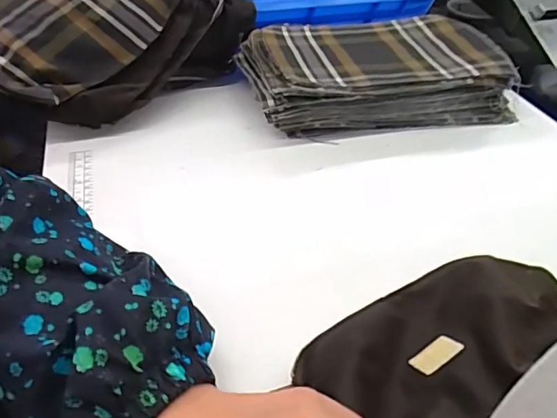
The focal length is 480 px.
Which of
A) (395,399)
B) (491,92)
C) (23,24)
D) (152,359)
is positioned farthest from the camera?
(491,92)

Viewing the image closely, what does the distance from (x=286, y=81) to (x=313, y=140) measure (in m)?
0.07

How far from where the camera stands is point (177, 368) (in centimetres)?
23.2

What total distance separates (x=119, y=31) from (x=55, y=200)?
0.852 feet

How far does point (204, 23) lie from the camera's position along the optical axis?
1.728 ft

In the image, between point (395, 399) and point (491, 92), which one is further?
point (491, 92)

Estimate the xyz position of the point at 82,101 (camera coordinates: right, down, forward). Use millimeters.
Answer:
(-193, -106, 448)

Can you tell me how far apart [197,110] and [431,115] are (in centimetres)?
25.1

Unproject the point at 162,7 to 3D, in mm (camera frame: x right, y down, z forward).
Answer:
(-126, -218, 499)

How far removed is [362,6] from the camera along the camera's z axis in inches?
24.55

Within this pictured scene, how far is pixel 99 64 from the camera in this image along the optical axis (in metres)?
0.47

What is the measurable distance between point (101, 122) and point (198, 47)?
0.14 meters

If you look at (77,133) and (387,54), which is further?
(387,54)

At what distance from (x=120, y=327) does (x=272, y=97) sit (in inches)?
12.38

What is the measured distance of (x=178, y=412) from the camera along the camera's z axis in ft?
0.72

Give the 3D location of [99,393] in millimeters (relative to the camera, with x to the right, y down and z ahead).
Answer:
(-81, 83, 211)

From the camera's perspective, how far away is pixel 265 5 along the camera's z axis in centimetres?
57.1

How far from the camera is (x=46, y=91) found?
17.14 inches

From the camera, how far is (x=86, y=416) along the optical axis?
209mm

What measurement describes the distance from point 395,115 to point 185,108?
8.89 inches

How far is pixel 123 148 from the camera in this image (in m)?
0.47

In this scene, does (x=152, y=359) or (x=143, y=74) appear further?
(x=143, y=74)

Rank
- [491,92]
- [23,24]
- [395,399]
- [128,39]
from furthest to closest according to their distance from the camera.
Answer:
[491,92] > [128,39] > [23,24] > [395,399]
